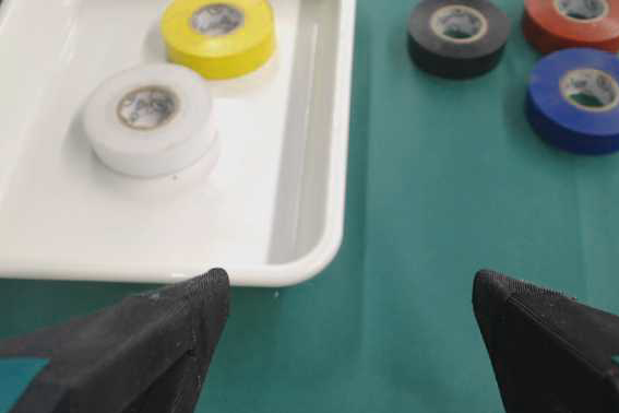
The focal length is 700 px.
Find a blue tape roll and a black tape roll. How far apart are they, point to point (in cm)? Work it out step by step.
Blue tape roll: at (587, 101), depth ≈ 44.4 cm
Black tape roll: at (456, 37), depth ≈ 46.9 cm
Offset in the image plane ≈ 9.3 cm
Depth offset = 46.9 - 44.4 = 2.5 cm
Straight-line distance = sqrt(offset in the image plane^2 + depth offset^2) = sqrt(9.3^2 + 2.5^2) = 9.6 cm
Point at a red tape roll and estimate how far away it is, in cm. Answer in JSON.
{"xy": [554, 24], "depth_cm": 45.9}
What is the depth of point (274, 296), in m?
0.370
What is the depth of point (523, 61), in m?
0.467
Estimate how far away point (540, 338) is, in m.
0.122
